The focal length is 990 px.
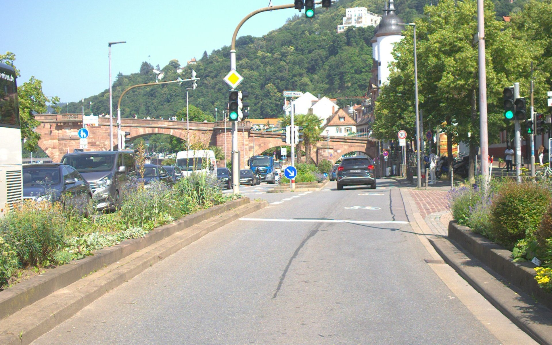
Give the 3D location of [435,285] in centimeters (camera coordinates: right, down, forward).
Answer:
(186, 134, 1137)

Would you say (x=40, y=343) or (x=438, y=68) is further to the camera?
(x=438, y=68)

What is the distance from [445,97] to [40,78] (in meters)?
21.3

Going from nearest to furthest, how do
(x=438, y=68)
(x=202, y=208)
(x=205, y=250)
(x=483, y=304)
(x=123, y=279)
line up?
(x=483, y=304)
(x=123, y=279)
(x=205, y=250)
(x=202, y=208)
(x=438, y=68)

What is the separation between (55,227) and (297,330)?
13.9 feet

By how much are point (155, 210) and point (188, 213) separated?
133cm

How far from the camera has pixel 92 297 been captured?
9.66 meters

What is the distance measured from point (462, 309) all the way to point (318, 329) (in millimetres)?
2009

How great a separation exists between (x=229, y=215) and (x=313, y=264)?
26.5 ft

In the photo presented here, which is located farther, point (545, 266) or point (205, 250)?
point (205, 250)

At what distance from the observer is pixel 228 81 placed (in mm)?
27441

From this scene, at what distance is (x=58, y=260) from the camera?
11.2m

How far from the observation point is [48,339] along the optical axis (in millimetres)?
7854

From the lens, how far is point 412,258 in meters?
14.4

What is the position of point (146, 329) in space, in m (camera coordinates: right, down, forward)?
(-1.10, 1.38, 8.48)

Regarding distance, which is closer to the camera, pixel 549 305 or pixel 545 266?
pixel 549 305

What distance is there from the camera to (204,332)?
8.37 metres

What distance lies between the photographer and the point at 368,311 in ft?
31.5

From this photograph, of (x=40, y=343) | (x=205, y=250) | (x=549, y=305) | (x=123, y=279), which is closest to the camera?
(x=40, y=343)

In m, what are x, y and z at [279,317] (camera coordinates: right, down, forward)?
(0.05, 1.37, 9.11)

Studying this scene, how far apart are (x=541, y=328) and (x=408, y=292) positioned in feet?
9.03

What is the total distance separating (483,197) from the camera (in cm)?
1618

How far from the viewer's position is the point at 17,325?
315 inches
